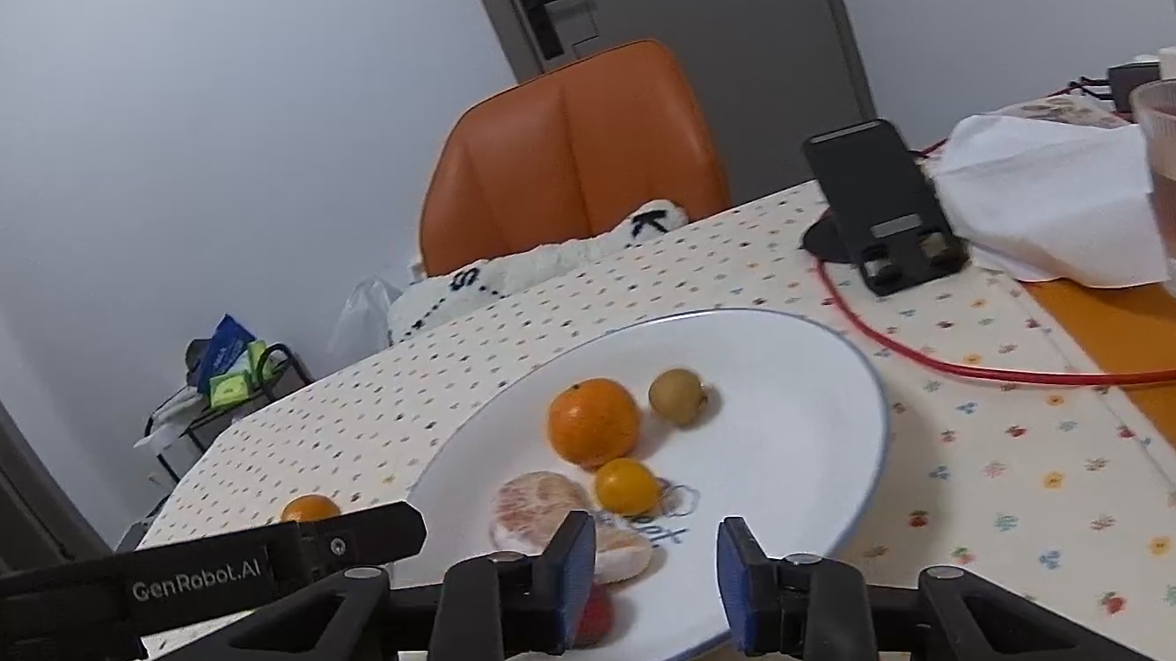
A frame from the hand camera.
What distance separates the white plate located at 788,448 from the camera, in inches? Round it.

It's about 10 inches away.

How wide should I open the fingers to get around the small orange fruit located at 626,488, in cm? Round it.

I'd say 3 centimeters.

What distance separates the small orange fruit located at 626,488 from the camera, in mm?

I'd estimate 259 millimeters.

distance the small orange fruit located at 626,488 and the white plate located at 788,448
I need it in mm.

Close to 67 millimeters.

